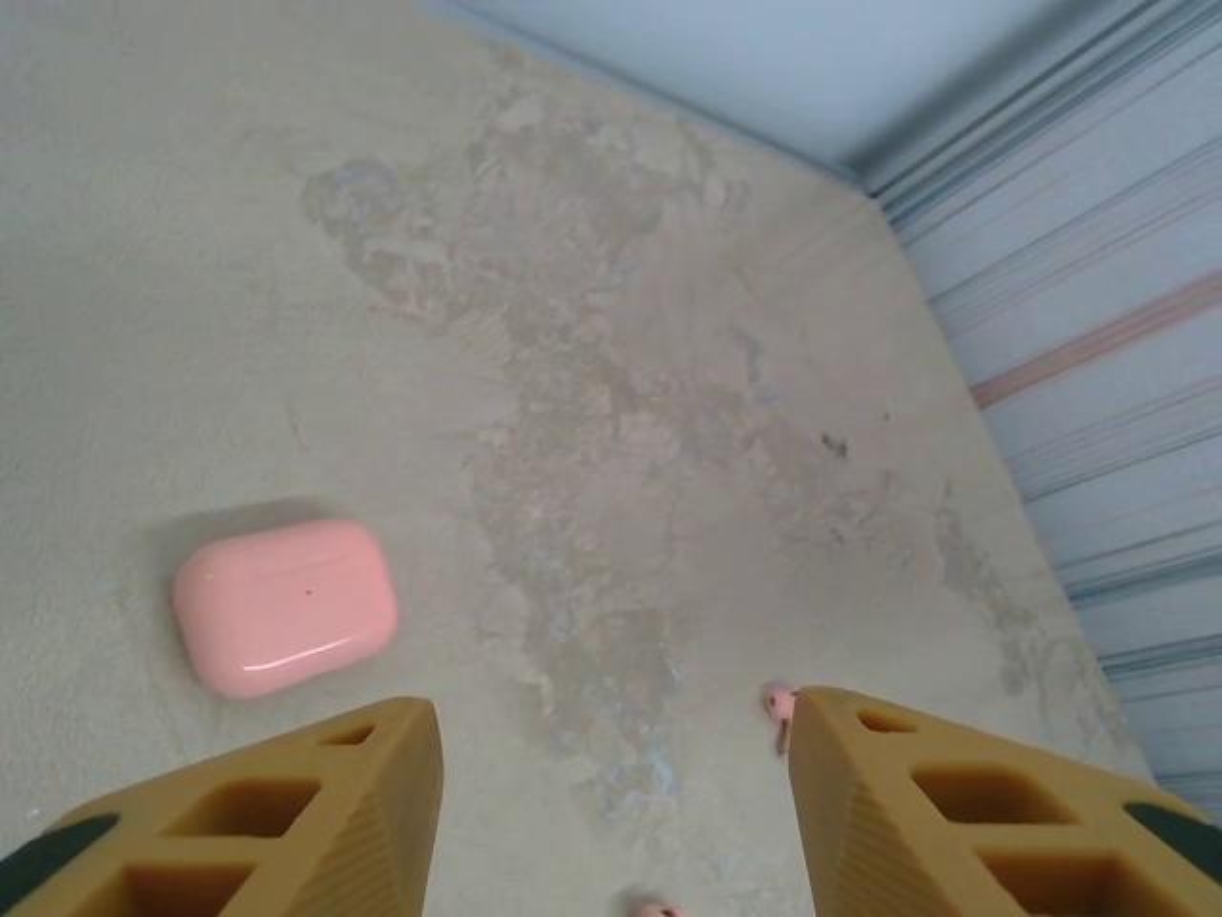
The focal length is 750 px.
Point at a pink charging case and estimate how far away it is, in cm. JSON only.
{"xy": [281, 606], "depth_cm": 20.7}
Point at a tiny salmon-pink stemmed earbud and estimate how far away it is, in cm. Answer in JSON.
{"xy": [778, 702], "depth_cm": 35.3}
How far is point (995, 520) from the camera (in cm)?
64.7
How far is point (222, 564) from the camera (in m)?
0.202
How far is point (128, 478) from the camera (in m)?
0.213
